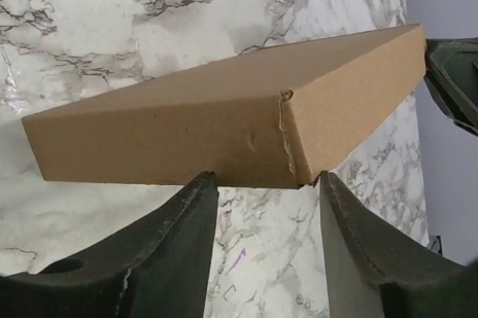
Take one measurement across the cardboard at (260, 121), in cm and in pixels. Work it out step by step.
Real span ≈ 17.1 cm
Edges: (35, 157), (404, 98)
Span in the image = sqrt((404 - 35)^2 + (157 - 98)^2) = 374 px
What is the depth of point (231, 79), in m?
0.180
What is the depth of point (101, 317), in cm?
5.3
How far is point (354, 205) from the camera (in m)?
0.110
